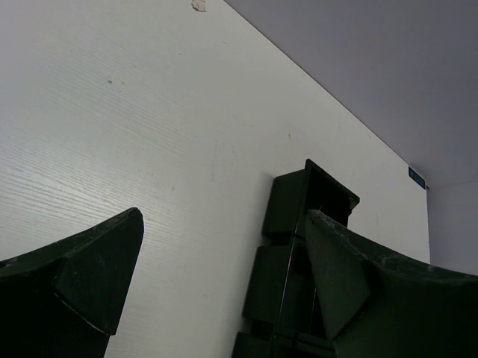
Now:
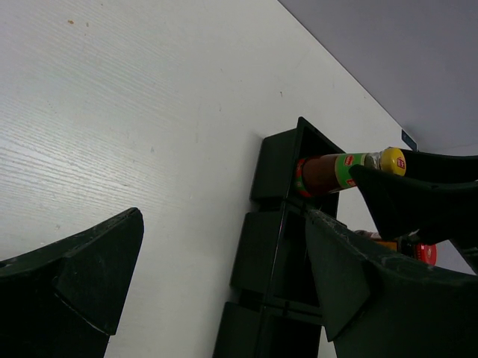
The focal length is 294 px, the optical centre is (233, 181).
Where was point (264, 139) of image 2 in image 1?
[275, 178]
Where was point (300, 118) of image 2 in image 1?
[308, 160]
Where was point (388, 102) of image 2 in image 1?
[393, 141]
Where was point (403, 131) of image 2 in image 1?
[410, 168]
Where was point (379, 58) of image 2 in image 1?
[381, 102]
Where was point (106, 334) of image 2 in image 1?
on the gripper
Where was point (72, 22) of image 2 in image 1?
[110, 82]
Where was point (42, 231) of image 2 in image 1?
hidden
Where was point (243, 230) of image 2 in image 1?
[254, 263]
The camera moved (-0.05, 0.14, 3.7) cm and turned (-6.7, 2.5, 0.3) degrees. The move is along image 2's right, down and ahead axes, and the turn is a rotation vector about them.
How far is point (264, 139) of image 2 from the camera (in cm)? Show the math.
Same point in image 1: (275, 178)
Lens distortion: small
Corrected for the turn = (275, 178) rotated by (6.7, -2.5, -0.3) degrees = (262, 143)
Shift in y = 143 - 139 = 4 px, too small to triangulate
Depth by eye ≈ 45.0 cm
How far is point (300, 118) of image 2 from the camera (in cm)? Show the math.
Same point in image 1: (308, 160)
Lens distortion: small
Corrected for the turn = (308, 160) rotated by (6.7, -2.5, -0.3) degrees = (295, 125)
Shift in y = 125 - 118 = 7 px, too small to triangulate
Depth by eye ≈ 39.2 cm
